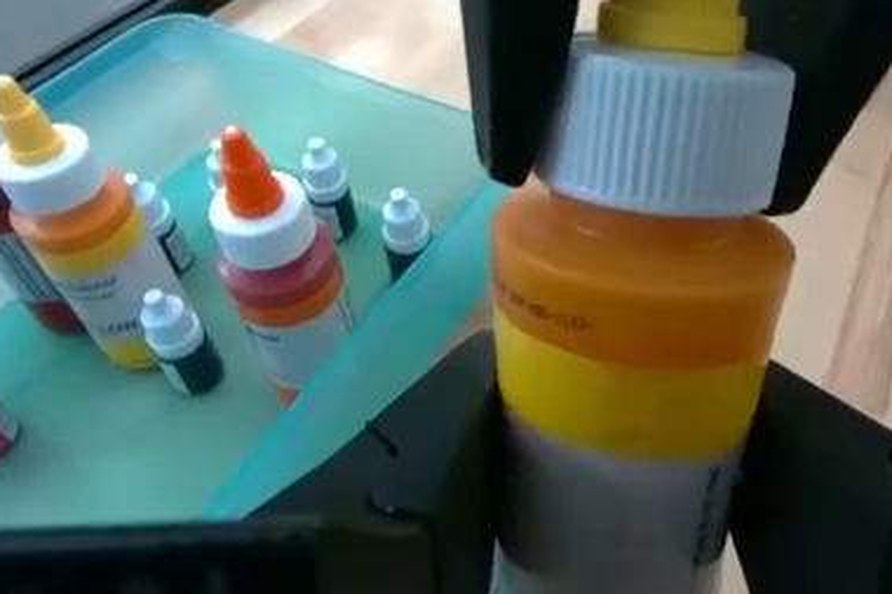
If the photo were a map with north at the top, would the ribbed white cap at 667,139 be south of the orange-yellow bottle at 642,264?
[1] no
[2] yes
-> 1
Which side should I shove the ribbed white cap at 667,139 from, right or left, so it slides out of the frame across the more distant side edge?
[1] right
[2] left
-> 1
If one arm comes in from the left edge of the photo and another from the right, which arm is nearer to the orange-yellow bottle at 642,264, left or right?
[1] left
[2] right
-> 2
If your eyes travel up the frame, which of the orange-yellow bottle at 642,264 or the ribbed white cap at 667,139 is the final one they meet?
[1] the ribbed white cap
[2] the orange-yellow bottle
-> 1
